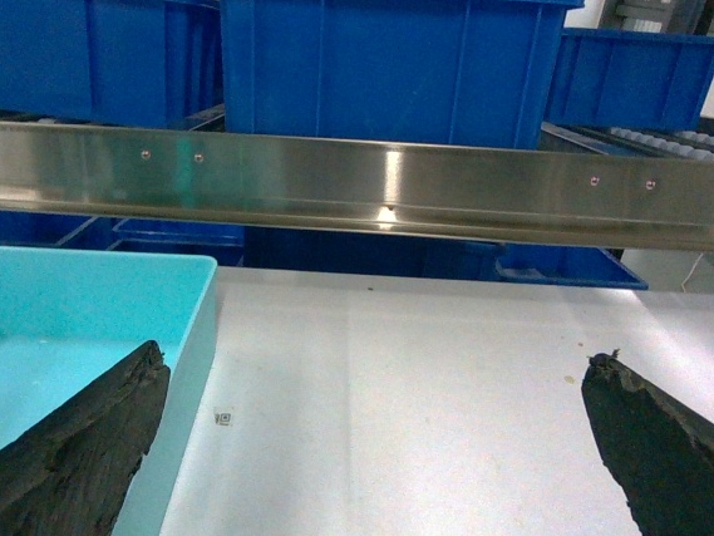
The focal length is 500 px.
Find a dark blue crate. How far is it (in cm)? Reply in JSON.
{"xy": [616, 78], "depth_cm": 92.1}
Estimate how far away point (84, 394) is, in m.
0.082
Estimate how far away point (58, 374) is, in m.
0.447
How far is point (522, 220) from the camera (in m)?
0.545
